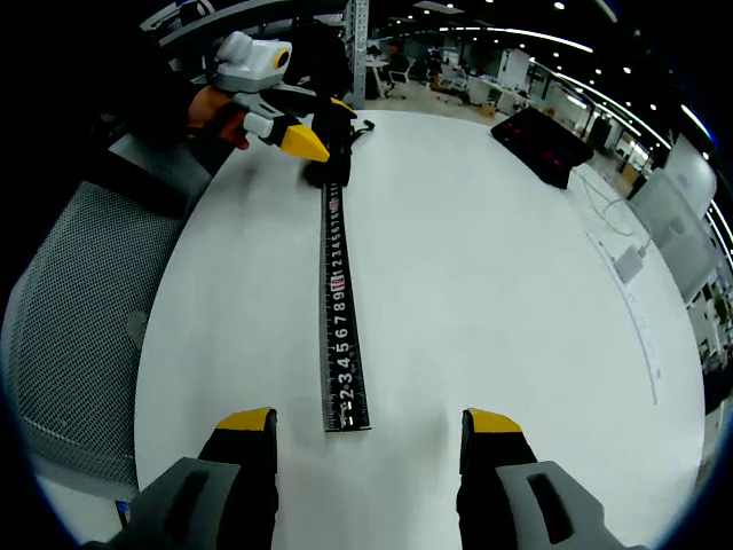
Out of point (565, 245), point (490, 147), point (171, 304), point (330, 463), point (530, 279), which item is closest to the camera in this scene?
point (330, 463)

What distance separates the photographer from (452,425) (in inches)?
5.30

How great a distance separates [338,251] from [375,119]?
38.1 centimetres

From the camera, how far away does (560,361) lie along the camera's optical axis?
15.6 centimetres

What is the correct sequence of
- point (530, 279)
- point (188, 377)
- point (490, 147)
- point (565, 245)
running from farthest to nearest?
point (490, 147) > point (565, 245) > point (530, 279) > point (188, 377)

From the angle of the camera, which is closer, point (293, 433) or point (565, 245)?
point (293, 433)

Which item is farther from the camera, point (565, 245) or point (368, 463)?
point (565, 245)

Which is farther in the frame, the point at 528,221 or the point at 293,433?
the point at 528,221

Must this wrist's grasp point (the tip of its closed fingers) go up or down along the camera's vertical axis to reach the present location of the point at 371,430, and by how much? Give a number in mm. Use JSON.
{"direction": "down", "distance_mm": 23}

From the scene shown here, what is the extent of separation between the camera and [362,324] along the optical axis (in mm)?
172

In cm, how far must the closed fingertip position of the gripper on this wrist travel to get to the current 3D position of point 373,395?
2.0

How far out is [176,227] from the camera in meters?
0.241

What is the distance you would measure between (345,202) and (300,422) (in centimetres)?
21.1

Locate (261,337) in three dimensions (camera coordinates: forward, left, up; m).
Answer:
(0.164, 0.077, -0.033)

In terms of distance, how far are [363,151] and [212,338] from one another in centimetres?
30.9

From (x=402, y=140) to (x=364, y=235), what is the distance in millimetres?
239

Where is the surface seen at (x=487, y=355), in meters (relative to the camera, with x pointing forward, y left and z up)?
(0.160, -0.089, -0.047)

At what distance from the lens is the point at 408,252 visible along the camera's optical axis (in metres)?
0.208

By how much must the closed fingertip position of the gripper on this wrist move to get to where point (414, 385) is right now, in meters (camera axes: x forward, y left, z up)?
(0.024, -0.026, 0.001)

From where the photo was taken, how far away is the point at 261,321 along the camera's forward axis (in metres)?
0.171

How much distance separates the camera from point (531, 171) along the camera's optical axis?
0.334 metres

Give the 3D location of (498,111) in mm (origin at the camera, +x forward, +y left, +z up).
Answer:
(2594, -2046, 2821)

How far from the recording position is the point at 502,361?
158 mm

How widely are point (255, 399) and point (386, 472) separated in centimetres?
9.7

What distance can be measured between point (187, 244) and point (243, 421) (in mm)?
232

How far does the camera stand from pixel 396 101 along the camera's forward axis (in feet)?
8.348

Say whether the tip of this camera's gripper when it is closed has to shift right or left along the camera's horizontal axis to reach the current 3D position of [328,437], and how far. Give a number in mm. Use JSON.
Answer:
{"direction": "left", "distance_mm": 28}
